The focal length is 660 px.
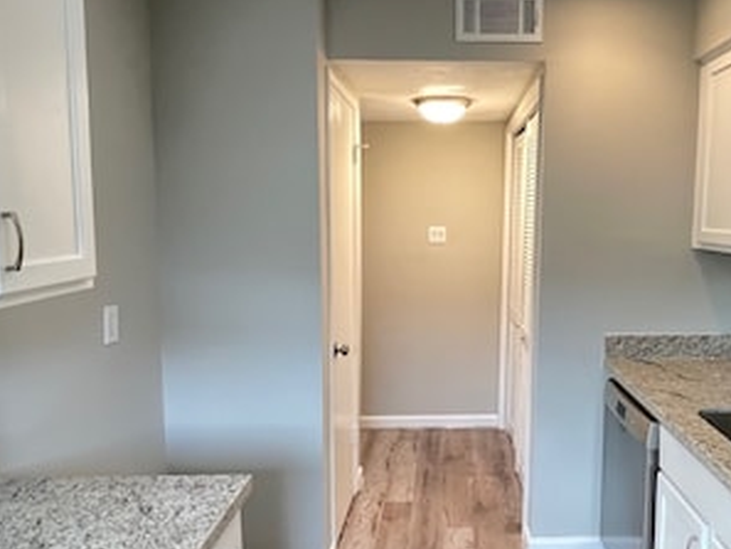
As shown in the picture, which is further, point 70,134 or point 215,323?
point 215,323

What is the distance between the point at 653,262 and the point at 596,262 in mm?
247

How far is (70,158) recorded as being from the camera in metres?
1.63

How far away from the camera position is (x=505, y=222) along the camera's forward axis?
4.41 m

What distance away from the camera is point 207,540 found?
1.41 m

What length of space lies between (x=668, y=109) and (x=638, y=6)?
1.45 feet

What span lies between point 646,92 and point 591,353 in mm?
1135

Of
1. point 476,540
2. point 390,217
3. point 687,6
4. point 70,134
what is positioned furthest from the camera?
point 390,217

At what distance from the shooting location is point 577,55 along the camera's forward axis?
106 inches

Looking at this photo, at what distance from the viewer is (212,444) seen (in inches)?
112

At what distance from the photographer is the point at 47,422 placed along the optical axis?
2.08 meters

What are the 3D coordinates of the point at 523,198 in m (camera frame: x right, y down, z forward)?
(0.86, -0.40, 3.43)

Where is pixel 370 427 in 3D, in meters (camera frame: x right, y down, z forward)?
(0.08, 1.13, 4.92)

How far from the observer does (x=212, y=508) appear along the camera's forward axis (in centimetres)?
154

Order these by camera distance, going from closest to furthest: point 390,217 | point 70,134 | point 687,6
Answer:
point 70,134 → point 687,6 → point 390,217

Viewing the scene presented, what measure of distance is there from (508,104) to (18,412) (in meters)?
2.94

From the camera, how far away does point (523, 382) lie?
11.3 ft

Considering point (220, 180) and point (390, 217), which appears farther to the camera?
point (390, 217)

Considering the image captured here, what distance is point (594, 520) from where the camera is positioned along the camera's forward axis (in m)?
2.88

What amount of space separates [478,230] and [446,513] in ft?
6.62

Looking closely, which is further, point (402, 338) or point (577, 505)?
point (402, 338)

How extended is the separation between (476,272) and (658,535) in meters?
2.76

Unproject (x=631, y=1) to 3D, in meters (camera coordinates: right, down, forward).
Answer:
(1.12, -1.13, 2.64)
